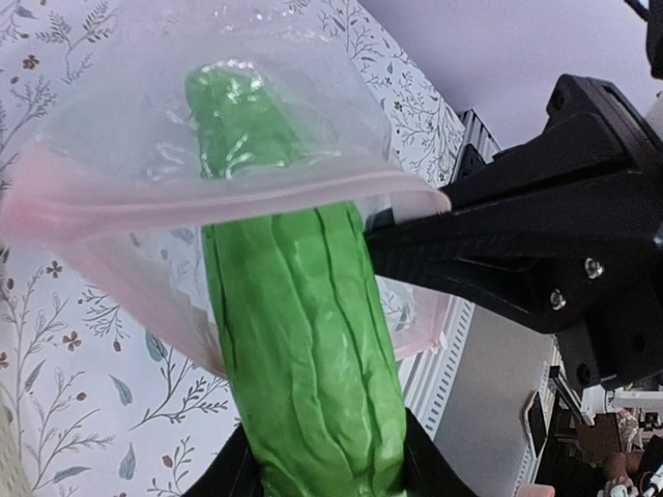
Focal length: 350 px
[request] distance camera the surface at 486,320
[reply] 52.1 cm
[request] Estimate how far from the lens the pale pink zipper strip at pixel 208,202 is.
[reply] 7.4 cm
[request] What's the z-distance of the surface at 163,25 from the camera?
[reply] 29.8 cm
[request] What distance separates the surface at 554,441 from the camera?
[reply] 74.7 cm
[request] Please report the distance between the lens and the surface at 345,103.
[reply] 42.2 cm
